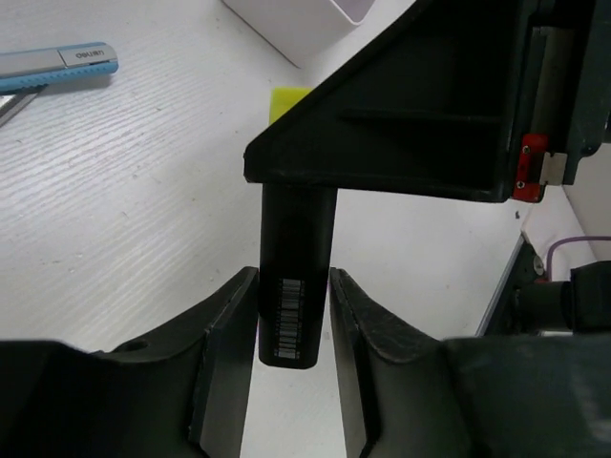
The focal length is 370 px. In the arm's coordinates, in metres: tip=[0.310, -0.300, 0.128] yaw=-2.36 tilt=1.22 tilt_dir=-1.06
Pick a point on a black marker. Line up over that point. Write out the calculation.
Black marker: at (298, 215)
Spot straight below the gripper: (293, 275)
Gap right in the image ≈ -0.012 m
Gap up in the image ≈ 0.018 m
Image right, in the arm's axes = (cos(yaw), sin(yaw)) = (cos(-2.36), sin(-2.36)) = (-0.710, -0.704)
Image up, in the arm's axes = (-sin(yaw), cos(yaw)) = (0.704, -0.710)
Move = gap right · image right + gap up · image up = -0.012 · (-0.710, -0.704) + 0.018 · (0.704, -0.710) = (0.021, -0.004) m
Target = tip + move = (0.310, -0.300) + (0.021, -0.004) = (0.331, -0.304) m
Distance to move = √(0.021² + (-0.004)²) = 0.021 m
Lined up before the move (within 0.02 m)? 0.021 ≥ 0.02, so no
